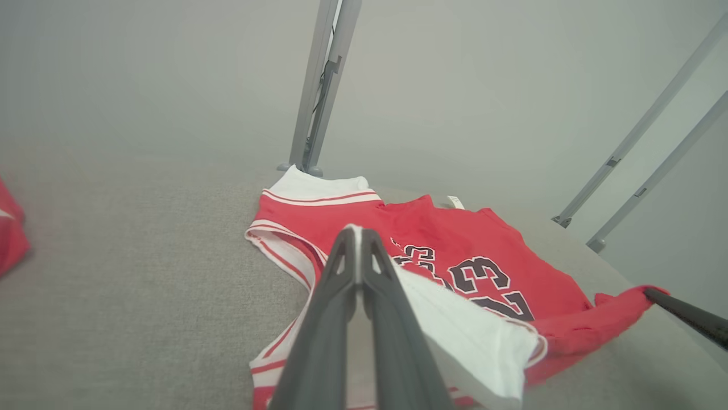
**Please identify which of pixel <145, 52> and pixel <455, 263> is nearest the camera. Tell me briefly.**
That would be pixel <455, 263>.

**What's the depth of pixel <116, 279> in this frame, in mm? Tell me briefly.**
Looks like 191 mm.

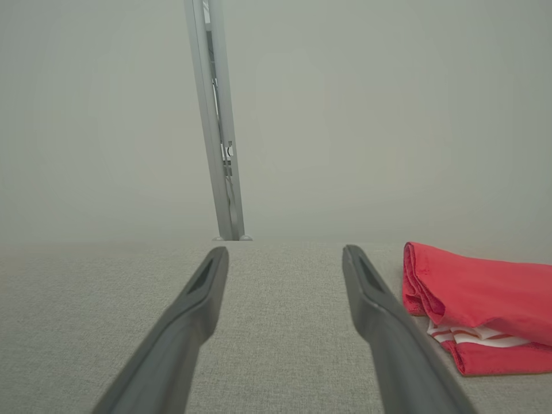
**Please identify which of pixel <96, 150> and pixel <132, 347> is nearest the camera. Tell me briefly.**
That would be pixel <132, 347>.

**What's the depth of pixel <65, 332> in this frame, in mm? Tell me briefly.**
Looks like 282 mm.

